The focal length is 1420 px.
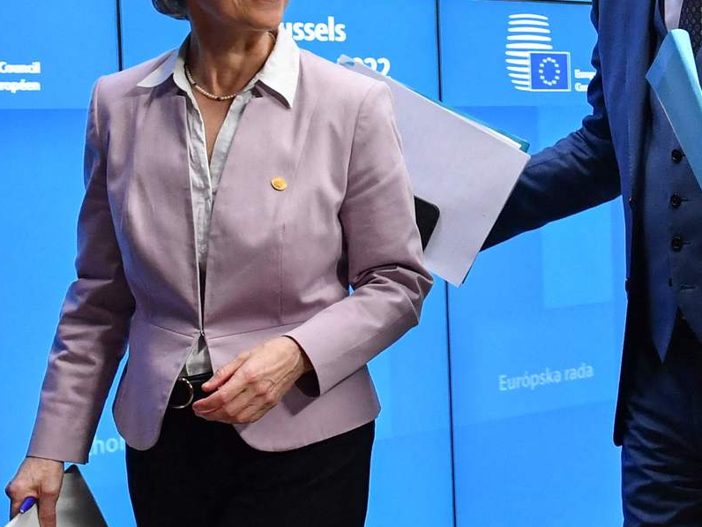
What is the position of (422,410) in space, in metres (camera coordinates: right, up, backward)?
(0.17, -0.34, -3.36)

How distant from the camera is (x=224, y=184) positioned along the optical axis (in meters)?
2.01

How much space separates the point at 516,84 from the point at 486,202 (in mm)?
1328

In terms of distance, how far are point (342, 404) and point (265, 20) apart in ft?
1.84

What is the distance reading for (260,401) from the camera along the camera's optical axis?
1.94 m

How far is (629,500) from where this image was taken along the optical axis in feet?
7.55

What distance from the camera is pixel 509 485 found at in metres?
3.54

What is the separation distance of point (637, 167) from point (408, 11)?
1.23 meters

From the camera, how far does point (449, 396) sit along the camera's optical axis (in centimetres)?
341

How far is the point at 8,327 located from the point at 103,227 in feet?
2.40

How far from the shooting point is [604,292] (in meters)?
3.75

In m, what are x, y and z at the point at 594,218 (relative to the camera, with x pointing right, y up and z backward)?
(0.64, 0.12, -3.72)

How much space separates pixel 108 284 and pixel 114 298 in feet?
0.08

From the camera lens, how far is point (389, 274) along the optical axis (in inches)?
82.7

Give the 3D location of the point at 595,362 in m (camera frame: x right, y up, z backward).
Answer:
(0.65, -0.26, -3.73)

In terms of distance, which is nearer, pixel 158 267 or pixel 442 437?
pixel 158 267

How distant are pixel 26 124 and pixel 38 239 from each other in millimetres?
224

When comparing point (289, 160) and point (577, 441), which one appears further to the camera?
point (577, 441)

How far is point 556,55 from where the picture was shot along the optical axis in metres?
3.65

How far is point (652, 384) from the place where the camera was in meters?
2.23
